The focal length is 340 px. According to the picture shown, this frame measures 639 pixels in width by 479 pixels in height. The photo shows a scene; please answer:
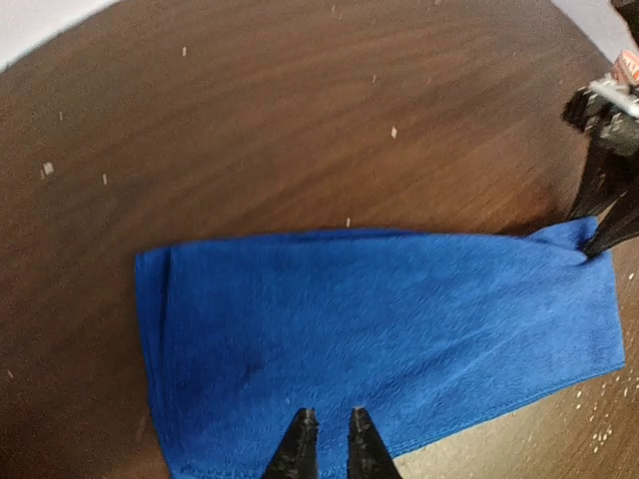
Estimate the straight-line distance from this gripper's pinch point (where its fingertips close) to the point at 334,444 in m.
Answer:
0.08

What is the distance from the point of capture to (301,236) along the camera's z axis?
0.19 meters

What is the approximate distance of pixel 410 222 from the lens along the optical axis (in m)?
0.21

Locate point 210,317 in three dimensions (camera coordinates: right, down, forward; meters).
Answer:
(-0.062, 0.036, 0.168)

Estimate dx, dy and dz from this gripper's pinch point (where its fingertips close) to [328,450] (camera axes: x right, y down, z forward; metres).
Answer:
(0.000, 0.053, 0.064)

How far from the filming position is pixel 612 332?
7.77 inches

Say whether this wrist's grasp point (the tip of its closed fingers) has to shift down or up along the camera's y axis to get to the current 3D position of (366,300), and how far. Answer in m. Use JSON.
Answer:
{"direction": "up", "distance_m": 0.025}

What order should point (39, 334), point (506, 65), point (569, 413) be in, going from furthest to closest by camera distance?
point (506, 65) > point (569, 413) > point (39, 334)

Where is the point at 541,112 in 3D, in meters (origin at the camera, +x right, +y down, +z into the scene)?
(0.213, -0.137, 0.270)

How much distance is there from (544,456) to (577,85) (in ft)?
1.35

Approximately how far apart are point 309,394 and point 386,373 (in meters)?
0.04

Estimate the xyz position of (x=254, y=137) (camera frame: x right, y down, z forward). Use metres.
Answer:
(-0.048, -0.073, 0.206)

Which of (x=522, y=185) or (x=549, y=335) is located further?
(x=522, y=185)

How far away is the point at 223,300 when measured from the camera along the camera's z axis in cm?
17.2

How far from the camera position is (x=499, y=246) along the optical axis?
7.87 inches

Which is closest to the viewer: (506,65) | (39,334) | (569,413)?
(39,334)

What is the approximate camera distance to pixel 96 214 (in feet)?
0.57

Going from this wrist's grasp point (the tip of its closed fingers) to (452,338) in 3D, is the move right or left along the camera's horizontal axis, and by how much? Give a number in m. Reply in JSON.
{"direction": "right", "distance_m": 0.072}

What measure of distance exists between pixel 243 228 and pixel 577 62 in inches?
19.34

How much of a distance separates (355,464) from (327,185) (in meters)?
0.16

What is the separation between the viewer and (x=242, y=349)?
166mm

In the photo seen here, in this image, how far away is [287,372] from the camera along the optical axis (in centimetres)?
16.6

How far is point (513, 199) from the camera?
0.23 meters

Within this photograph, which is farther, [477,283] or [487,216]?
[487,216]

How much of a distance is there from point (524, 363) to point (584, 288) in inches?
3.21

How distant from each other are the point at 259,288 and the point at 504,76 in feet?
1.00

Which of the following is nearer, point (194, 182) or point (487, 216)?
point (194, 182)
